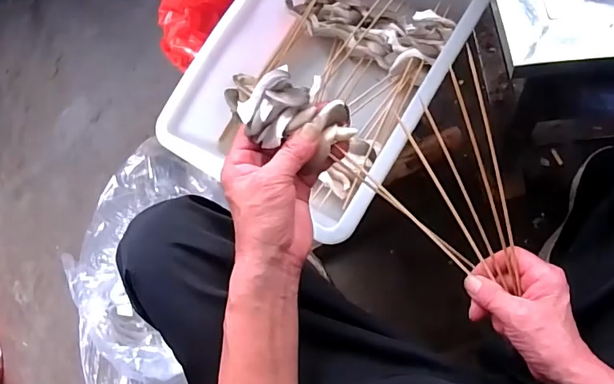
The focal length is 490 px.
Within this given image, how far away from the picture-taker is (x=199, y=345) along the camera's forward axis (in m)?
0.397

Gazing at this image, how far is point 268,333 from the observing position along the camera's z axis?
0.361 meters

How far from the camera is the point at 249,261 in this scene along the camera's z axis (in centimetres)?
36.5

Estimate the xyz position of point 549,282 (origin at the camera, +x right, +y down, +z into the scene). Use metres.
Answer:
(0.194, 0.073, 0.356)

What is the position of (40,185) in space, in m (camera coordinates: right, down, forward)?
(-0.626, -0.022, 1.024)

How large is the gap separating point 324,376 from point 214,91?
0.378 metres

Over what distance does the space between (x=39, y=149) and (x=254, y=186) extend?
3.027 ft

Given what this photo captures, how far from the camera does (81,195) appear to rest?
3.223 feet

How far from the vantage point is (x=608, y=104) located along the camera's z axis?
0.745 meters

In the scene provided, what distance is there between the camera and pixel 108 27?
1.081 metres

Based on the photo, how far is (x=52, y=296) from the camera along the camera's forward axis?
95.9 centimetres

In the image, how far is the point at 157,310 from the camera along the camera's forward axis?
0.399 metres

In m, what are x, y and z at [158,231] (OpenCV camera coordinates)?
(-0.127, 0.032, 0.403)

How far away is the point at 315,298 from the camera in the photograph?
1.449ft
